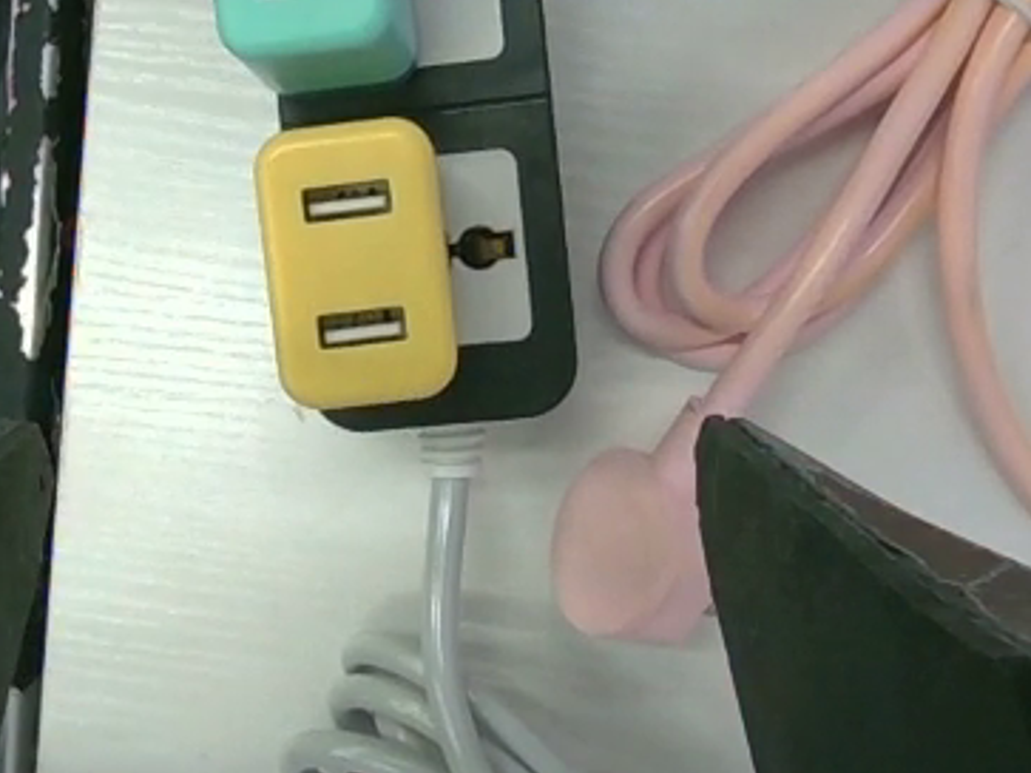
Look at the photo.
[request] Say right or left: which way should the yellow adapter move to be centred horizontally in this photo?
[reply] right
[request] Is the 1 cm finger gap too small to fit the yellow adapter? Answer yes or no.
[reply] yes
